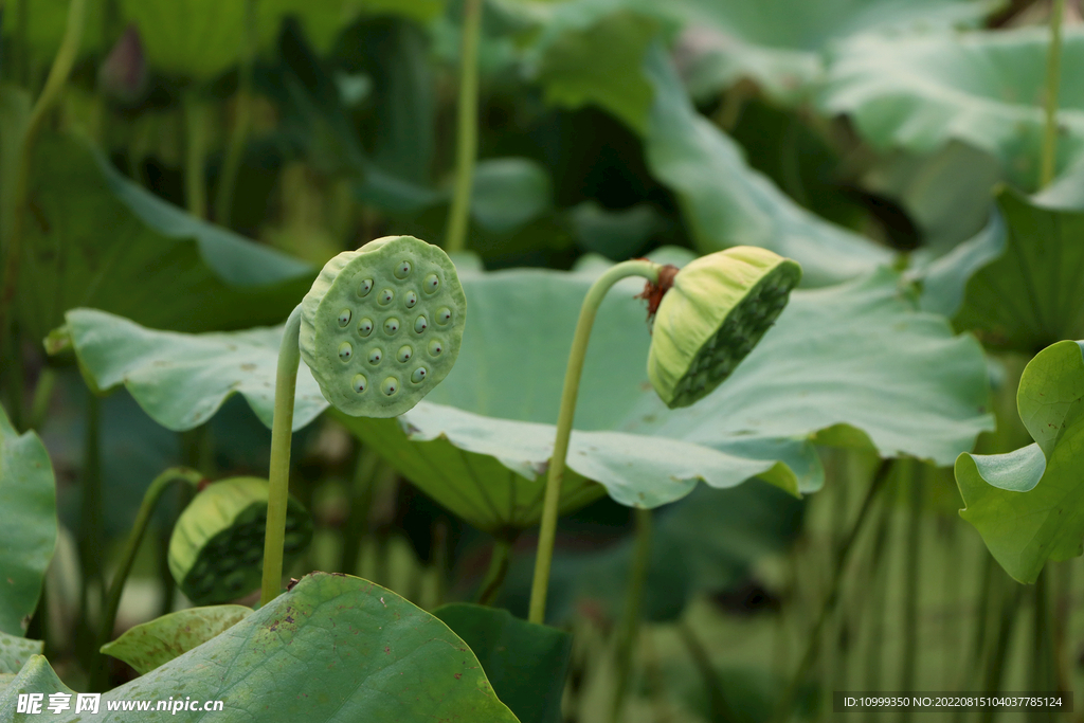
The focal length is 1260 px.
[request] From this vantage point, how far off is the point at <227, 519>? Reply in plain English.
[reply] Looks like 73.3 centimeters.
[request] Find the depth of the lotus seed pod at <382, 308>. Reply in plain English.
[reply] I'd estimate 60.0 centimeters.
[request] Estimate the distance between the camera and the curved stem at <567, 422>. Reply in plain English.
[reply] I'd estimate 71.0 centimeters.
